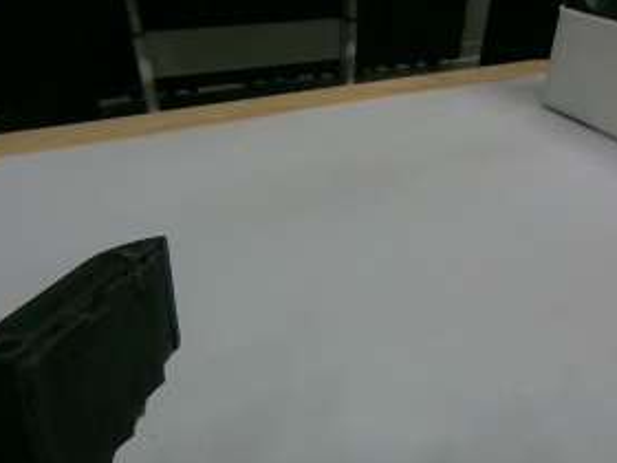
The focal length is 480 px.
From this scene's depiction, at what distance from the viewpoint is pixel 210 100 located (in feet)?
6.90

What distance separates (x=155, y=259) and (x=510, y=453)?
0.521 ft

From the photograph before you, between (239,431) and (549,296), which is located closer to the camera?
(239,431)

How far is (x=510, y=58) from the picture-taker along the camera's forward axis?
140.0cm

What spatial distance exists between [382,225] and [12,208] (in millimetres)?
228

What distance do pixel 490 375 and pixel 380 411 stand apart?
2.13 inches

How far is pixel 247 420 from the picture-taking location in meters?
0.19

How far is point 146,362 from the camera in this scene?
3.25 inches

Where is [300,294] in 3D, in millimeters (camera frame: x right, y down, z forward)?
(-3, 33, 249)

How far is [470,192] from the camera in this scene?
33.2 centimetres

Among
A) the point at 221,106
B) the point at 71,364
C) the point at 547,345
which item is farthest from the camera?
the point at 221,106

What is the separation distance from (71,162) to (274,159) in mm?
145

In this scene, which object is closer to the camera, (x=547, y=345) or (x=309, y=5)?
(x=547, y=345)

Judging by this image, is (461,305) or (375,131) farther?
(375,131)

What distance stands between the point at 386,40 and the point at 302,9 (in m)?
0.77

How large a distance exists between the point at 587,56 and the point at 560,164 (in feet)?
0.40

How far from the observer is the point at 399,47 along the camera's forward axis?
7.924ft

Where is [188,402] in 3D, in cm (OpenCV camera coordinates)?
(-4.8, 6.9, 19.8)

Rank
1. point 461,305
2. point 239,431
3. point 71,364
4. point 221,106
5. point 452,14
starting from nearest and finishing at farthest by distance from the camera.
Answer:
1. point 71,364
2. point 239,431
3. point 461,305
4. point 221,106
5. point 452,14

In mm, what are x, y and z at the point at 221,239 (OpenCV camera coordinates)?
(-50, 5, 289)

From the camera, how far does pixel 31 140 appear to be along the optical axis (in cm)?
43.4

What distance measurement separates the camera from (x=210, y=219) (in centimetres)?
30.6

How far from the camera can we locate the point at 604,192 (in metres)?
0.33
